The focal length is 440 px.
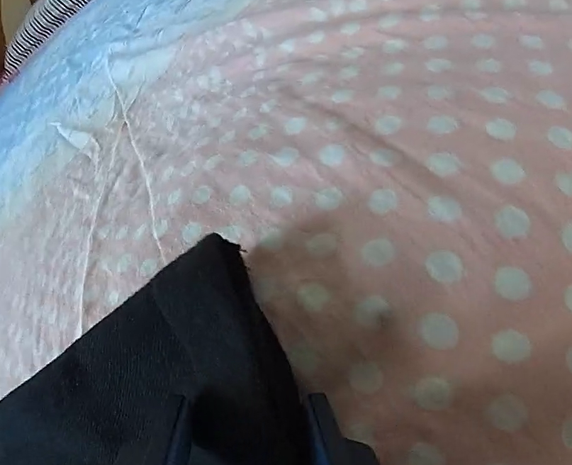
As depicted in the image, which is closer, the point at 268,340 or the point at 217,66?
the point at 268,340

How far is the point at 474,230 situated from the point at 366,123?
0.07 metres

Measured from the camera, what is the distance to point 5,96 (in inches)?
38.63

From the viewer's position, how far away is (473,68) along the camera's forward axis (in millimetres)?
161

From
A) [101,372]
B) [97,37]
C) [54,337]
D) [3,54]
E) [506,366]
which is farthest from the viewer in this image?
[3,54]

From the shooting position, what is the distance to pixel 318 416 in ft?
0.33

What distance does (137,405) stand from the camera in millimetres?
137

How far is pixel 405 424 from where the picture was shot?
0.10m

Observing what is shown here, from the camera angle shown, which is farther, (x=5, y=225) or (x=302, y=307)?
(x=5, y=225)

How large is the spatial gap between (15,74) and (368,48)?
1365mm

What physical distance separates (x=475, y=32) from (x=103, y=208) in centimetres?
23.3

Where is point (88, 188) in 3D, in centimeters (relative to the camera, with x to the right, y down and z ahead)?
(-14.5, -3.6, 30.0)

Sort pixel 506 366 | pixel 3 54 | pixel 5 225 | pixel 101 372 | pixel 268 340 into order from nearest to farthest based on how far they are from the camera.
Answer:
pixel 506 366 → pixel 268 340 → pixel 101 372 → pixel 5 225 → pixel 3 54

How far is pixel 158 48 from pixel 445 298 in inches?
15.98

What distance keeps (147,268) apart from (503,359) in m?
0.15

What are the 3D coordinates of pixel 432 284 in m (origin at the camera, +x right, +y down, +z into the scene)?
(0.043, 0.014, 0.123)

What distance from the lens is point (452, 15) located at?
0.612ft

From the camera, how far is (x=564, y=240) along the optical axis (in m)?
0.11

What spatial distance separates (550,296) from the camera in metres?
0.10

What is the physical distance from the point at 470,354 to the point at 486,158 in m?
0.07

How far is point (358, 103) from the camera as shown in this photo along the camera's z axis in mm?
181

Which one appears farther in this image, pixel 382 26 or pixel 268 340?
pixel 382 26

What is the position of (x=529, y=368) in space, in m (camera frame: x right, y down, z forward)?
(0.064, 0.033, 0.097)
